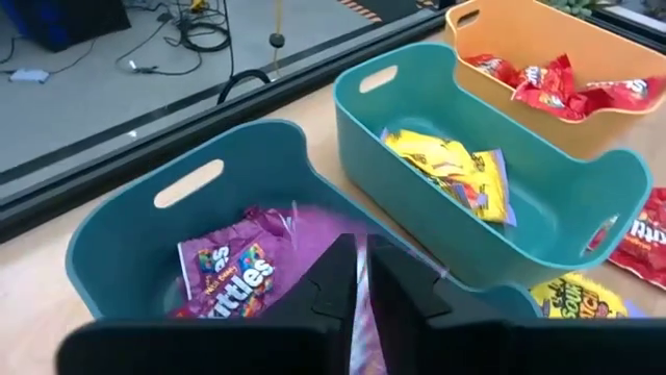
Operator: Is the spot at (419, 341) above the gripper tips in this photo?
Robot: no
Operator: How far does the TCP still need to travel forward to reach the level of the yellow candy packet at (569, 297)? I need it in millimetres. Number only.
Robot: 100
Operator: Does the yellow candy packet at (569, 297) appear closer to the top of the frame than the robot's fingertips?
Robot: no
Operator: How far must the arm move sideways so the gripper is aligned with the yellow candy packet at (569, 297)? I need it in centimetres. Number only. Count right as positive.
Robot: 15
